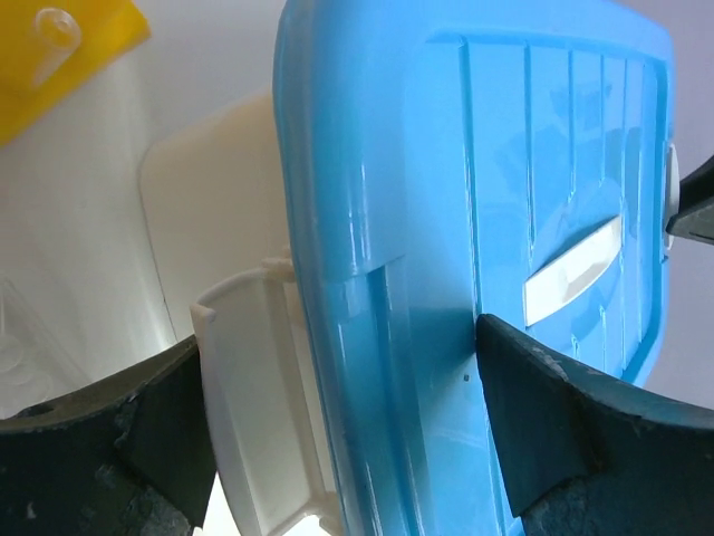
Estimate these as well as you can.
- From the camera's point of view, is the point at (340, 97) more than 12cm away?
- No.
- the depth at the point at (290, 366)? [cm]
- Around 11.6cm.
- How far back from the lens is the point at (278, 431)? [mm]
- Around 114mm.
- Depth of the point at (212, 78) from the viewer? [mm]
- Around 254mm.
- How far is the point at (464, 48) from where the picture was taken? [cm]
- Around 12.3cm.
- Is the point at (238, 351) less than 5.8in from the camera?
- Yes.
